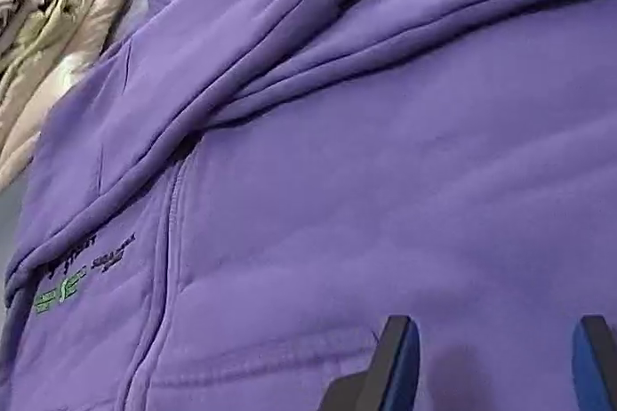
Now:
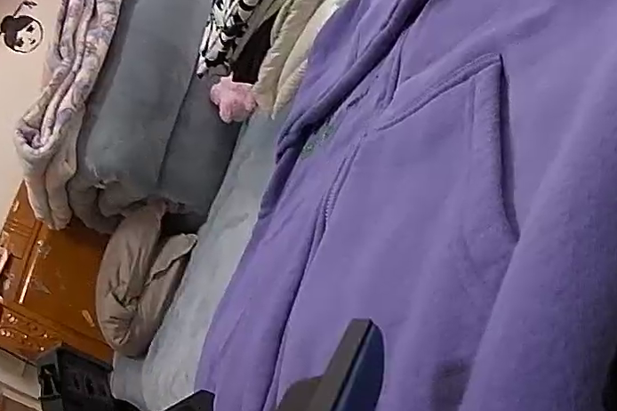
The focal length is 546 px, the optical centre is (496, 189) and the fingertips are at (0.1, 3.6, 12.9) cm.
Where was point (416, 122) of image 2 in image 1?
[238, 402]
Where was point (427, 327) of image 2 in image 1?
out of view
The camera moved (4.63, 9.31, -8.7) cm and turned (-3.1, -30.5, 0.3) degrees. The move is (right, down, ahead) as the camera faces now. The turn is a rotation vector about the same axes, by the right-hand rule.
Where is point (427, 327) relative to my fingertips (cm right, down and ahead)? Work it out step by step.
Match in image 1: out of view, so can't triangulate
Depth by eye ~ 14.3 cm
Right of the camera = (x - centre x) * depth / focal length = (427 - 496) * 14.3 / 546 = -1.8 cm
Down from the camera = (y - centre y) * depth / focal length = (327 - 189) * 14.3 / 546 = 3.6 cm
From the fingertips = (right, down, depth) - fingertips = (-1.8, 3.6, 14.3) - (0.1, 3.6, 12.9) = (-1.9, 0.0, 1.4) cm
If I closed now, would that point be between the fingertips? maybe
